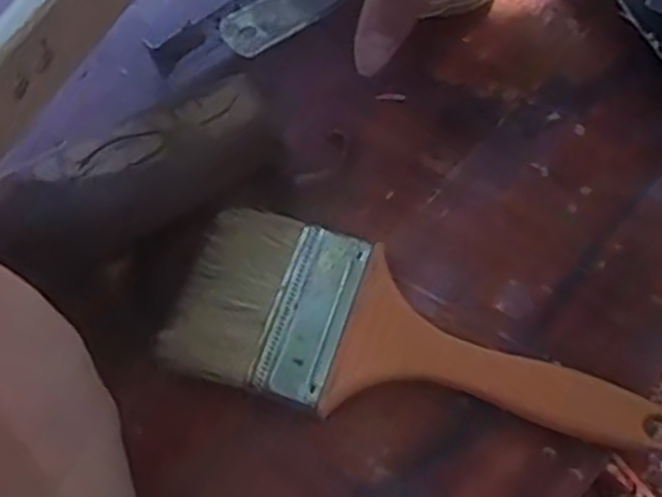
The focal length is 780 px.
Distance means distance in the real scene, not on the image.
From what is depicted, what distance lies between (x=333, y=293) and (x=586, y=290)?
98 mm

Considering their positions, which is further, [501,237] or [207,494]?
[501,237]

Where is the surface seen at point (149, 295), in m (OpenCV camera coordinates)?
(-0.073, 0.019, 0.309)

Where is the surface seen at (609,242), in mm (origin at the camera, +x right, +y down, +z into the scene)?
(108, -2, 311)

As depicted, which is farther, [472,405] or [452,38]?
[452,38]

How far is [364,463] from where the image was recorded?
284mm

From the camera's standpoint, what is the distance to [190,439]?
0.288 m

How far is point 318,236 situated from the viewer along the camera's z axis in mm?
302

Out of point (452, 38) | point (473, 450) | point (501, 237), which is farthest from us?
point (452, 38)

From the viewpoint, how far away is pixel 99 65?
0.349 metres

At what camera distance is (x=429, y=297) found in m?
0.305

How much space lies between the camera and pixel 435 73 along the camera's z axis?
1.111ft

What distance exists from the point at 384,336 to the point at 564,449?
75mm

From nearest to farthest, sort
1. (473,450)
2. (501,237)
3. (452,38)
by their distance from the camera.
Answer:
(473,450) → (501,237) → (452,38)

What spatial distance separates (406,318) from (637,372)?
0.285 feet

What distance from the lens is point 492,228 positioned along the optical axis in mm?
315

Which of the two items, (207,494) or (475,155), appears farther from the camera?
(475,155)

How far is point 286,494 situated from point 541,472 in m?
0.091

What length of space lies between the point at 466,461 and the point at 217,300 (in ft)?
0.353

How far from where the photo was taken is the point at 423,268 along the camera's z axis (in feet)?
1.014

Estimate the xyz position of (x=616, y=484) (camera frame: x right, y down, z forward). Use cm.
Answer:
(41.9, 34.7, 117.3)

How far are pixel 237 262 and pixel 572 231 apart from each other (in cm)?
13.3

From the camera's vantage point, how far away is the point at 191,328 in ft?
0.948
